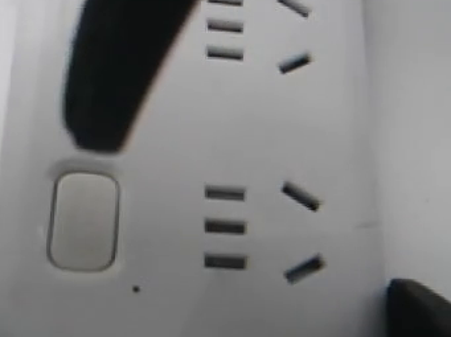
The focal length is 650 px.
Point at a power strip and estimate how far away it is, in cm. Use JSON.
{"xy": [199, 284], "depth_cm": 11.2}
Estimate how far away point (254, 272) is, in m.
0.114
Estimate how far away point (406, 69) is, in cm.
16.8
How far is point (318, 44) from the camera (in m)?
0.133
